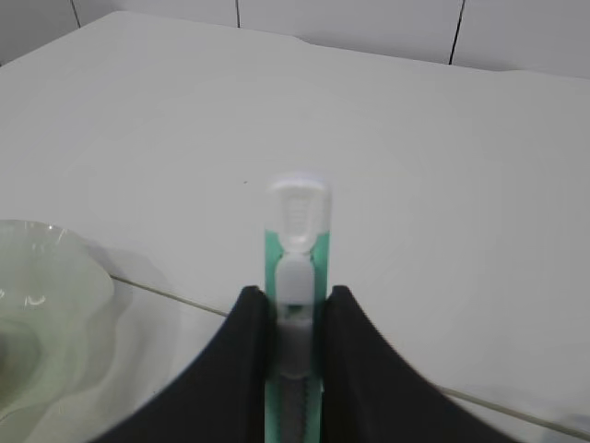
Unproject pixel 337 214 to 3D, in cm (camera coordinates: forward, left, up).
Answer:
(48.2, -4.4, -1.2)

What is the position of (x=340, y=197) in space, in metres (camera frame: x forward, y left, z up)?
(0.505, -0.049, 0.007)

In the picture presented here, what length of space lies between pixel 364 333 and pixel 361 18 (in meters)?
0.816

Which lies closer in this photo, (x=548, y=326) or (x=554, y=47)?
(x=548, y=326)

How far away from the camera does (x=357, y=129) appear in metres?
0.614

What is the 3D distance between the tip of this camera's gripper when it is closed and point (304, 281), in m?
0.015

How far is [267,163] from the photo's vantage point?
0.555 metres

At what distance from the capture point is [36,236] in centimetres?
38.6

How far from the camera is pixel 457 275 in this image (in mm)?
416

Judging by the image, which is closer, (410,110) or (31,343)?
(31,343)

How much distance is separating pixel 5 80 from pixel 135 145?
322 mm

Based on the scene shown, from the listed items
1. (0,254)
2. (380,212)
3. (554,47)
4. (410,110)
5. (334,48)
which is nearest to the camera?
(0,254)

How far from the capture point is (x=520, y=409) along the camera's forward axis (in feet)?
1.048

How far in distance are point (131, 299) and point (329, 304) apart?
337 millimetres

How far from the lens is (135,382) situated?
1.113 feet

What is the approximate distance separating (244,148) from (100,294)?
0.283m

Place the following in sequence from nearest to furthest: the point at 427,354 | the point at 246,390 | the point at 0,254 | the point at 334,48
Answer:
the point at 246,390 → the point at 427,354 → the point at 0,254 → the point at 334,48

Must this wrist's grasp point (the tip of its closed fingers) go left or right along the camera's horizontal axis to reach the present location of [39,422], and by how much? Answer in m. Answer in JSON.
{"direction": "left", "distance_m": 0.178}

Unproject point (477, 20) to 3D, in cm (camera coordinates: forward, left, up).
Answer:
(74.7, -29.6, 29.9)

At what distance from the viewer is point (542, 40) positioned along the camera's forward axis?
0.728 metres

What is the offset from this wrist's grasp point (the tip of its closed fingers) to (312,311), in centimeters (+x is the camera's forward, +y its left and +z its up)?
(-1.3, -0.5, 0.0)

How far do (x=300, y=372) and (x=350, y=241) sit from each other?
0.346 metres

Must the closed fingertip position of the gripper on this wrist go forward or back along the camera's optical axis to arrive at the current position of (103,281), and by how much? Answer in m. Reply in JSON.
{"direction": "forward", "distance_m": 0.233}

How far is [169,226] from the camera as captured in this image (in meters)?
0.469

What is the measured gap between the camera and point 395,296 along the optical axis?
397mm

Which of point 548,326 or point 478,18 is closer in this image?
point 548,326

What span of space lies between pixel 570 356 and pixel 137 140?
20.61 inches
